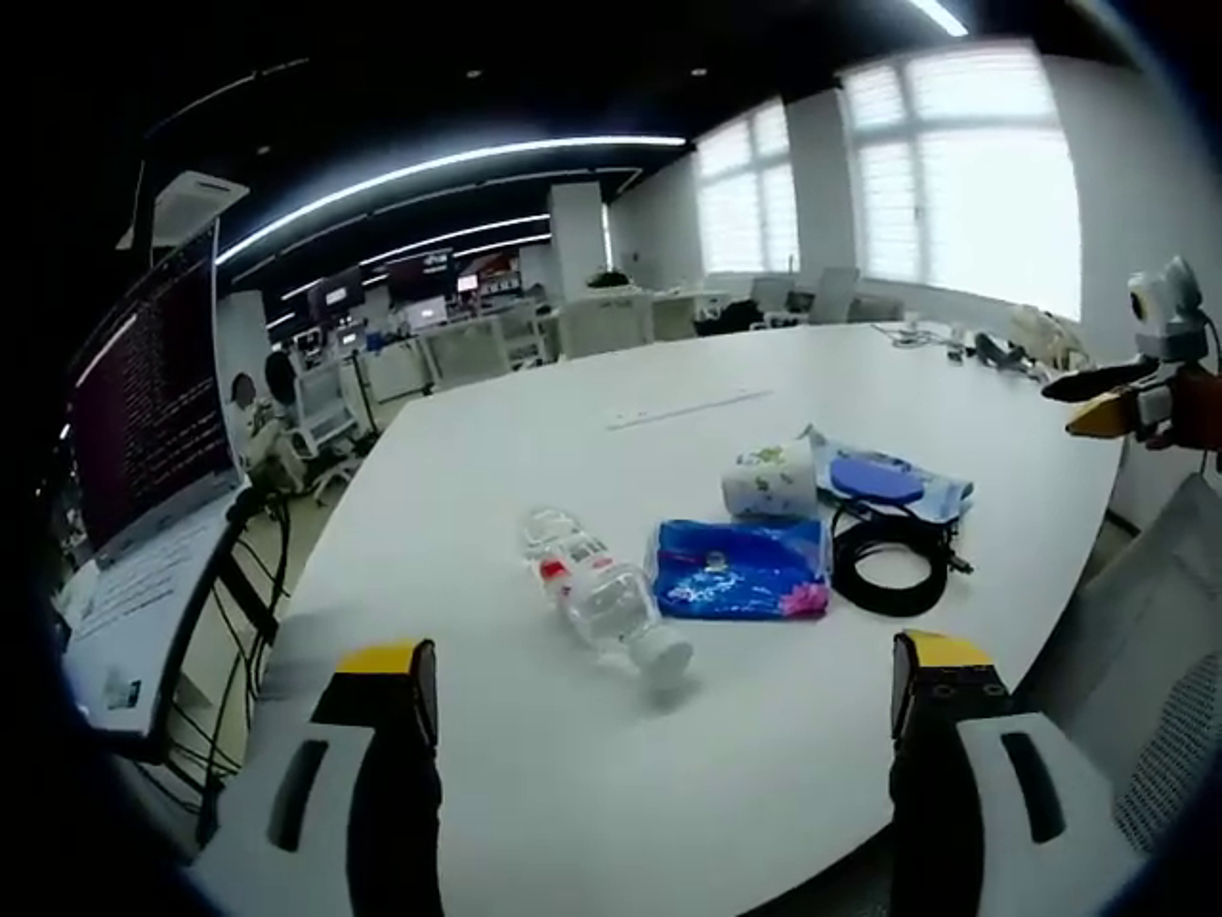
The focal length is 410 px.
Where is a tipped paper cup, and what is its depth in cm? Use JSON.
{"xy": [772, 480], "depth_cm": 33.3}
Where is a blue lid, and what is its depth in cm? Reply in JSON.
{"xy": [888, 478], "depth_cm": 37.6}
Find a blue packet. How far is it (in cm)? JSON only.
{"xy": [739, 566], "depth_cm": 29.9}
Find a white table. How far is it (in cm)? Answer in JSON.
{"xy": [764, 765], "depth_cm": 16.7}
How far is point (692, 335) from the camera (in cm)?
318.0
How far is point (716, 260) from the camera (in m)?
4.137
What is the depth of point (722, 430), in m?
0.559
